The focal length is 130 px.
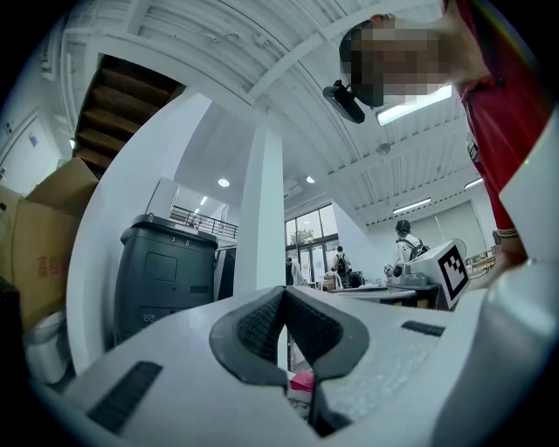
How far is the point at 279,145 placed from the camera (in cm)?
121.0

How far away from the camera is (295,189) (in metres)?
5.068

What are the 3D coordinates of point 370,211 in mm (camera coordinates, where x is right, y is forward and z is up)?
(2654, 3461, 290)

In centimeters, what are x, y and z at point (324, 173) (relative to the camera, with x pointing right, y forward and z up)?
(81.2, 231.6, 90.2)

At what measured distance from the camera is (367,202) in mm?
3319

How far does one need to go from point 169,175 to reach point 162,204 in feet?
3.640

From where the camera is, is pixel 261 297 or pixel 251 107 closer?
pixel 261 297

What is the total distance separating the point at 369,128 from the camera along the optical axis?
1.495 meters

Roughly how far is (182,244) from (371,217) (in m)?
5.185

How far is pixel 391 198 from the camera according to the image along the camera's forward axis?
3016mm

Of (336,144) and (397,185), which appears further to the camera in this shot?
(397,185)

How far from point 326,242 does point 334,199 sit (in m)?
3.458

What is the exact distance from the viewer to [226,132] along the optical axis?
2.317 m

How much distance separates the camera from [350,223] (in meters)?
5.299

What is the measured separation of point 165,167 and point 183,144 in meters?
0.873

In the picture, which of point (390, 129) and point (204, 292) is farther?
point (390, 129)

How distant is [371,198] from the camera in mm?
3128

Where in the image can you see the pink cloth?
[302,381]
